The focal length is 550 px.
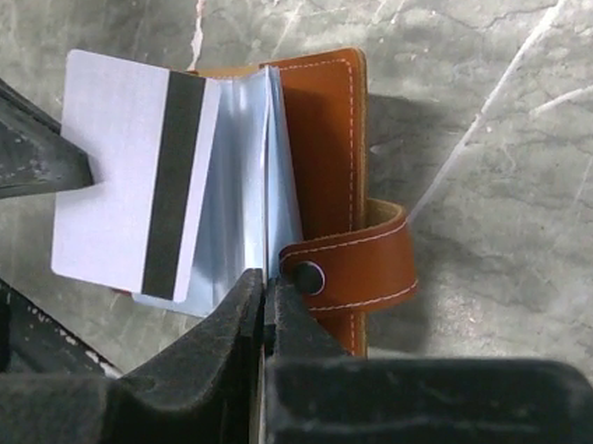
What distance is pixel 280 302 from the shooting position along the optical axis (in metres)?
0.119

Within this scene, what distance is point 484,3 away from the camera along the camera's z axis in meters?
0.157

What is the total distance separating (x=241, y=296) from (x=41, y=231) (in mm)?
241

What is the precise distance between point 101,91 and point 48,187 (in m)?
0.039

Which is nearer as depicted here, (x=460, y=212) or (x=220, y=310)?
(x=220, y=310)

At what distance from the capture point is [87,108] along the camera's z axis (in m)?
0.190

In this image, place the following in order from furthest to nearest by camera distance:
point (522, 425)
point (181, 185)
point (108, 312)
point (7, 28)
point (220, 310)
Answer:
point (7, 28) → point (108, 312) → point (181, 185) → point (220, 310) → point (522, 425)

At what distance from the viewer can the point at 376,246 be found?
0.142m

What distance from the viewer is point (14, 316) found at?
352 mm

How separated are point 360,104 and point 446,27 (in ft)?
0.127

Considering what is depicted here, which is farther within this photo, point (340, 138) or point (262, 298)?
point (340, 138)

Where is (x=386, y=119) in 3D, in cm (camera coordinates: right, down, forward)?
(2.9, -3.4, 18.0)

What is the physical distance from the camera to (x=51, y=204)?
312 mm

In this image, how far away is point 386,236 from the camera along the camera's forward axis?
142mm

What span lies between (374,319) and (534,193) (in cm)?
6.9

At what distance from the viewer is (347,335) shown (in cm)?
14.8

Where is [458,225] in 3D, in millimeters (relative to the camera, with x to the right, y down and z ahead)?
(50, 1, 170)

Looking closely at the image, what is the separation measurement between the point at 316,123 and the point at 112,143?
3.07 inches

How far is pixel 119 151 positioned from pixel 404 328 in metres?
0.116

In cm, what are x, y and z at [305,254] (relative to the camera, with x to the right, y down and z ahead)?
(0.2, 0.9, 14.3)

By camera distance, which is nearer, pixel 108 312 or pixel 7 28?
pixel 108 312

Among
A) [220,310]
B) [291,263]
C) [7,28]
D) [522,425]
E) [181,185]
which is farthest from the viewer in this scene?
[7,28]

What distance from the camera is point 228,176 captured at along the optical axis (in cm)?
19.0
